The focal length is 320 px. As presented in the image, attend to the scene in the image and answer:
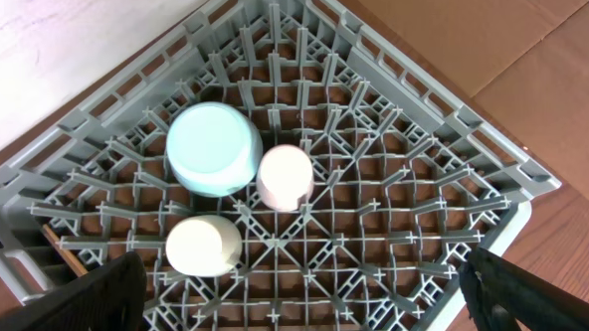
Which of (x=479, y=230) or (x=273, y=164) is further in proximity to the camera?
(x=479, y=230)

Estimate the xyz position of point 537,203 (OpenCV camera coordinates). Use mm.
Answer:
(345, 54, 450)

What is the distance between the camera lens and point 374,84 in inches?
18.18

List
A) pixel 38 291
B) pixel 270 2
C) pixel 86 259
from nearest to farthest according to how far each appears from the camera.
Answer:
pixel 38 291 → pixel 86 259 → pixel 270 2

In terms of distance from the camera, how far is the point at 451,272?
1.296ft

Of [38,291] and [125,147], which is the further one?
[125,147]

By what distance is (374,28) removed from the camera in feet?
1.68

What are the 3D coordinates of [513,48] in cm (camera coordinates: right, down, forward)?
(35.6, -19.0, 51.1)

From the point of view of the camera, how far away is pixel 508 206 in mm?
410

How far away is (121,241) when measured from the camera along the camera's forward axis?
423 mm

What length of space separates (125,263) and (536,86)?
607 millimetres

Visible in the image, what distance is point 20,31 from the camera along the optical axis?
36.1 centimetres

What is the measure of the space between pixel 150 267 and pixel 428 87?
0.42 meters

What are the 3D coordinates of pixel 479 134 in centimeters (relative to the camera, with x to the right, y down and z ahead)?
(24.0, -4.0, 41.3)

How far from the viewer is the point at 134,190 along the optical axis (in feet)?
1.44

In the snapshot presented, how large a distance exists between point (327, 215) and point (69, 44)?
40.2 centimetres

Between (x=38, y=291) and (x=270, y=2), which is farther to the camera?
(x=270, y=2)

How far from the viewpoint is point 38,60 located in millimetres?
399

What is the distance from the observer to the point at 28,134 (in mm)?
468

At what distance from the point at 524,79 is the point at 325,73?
12.60 inches

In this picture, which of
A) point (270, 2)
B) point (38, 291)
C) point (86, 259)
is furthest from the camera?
point (270, 2)

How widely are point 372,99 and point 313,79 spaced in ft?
0.31

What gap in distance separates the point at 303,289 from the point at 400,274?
12.7 cm
